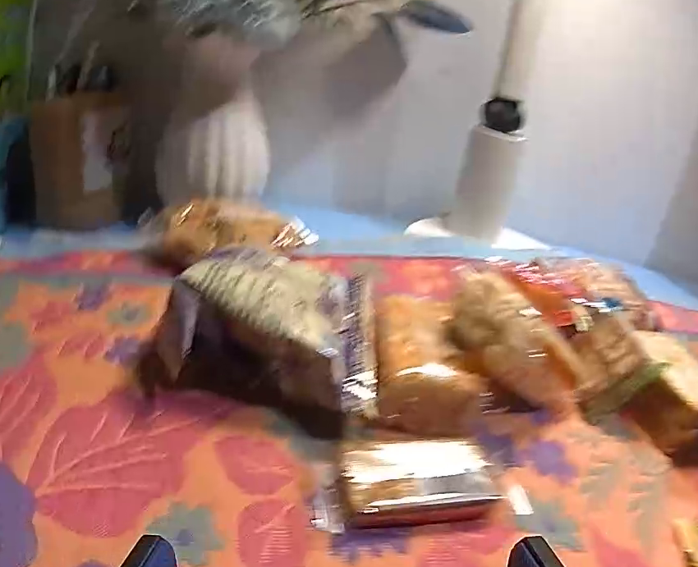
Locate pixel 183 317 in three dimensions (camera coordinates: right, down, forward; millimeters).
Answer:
(-68, 13, 202)

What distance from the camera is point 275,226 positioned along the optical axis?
1.107 ft

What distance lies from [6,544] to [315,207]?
0.415m

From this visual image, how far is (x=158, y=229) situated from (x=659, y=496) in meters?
0.334

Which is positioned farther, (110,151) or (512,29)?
(110,151)

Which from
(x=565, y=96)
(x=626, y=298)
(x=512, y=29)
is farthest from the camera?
(x=565, y=96)

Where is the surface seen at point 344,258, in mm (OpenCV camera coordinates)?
(-3, -17, 357)

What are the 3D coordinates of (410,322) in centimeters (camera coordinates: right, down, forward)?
(3.0, 1.9, 24.4)

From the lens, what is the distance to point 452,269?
0.354 metres

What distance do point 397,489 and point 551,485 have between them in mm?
81

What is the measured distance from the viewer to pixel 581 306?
28.5cm

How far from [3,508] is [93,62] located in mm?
366

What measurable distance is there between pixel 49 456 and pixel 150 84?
358 millimetres

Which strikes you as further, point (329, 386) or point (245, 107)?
point (245, 107)

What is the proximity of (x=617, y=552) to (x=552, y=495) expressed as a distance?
0.133ft

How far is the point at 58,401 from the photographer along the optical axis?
20.2cm

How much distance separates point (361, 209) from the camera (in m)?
0.511

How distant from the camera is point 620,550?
0.173 m

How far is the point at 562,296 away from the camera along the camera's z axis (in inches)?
11.02

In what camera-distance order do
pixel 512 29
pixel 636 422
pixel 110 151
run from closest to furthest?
pixel 636 422
pixel 512 29
pixel 110 151

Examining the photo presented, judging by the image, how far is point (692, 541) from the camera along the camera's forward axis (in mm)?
178

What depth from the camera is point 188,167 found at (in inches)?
14.78

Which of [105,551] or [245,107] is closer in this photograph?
[105,551]
